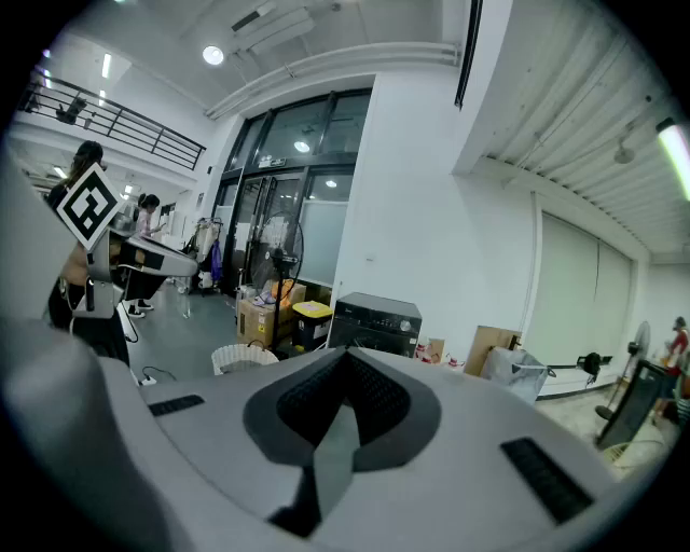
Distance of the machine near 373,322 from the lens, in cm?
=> 104.2 cm
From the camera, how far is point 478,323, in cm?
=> 146.2 cm
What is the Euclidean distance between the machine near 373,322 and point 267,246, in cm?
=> 237.9 cm
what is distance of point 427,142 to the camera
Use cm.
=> 161.5 cm
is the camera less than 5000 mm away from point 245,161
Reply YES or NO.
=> YES
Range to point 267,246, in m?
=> 2.676 m
